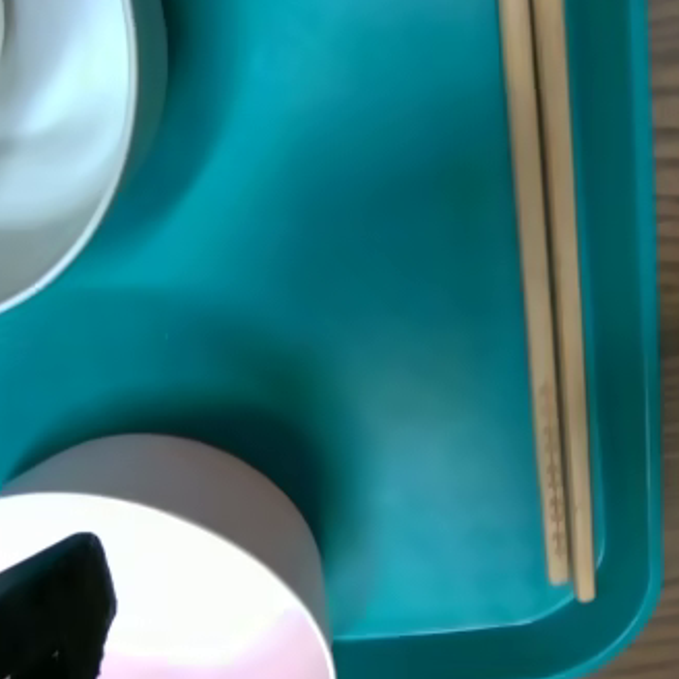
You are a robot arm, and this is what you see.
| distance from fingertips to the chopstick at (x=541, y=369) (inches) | 4 |
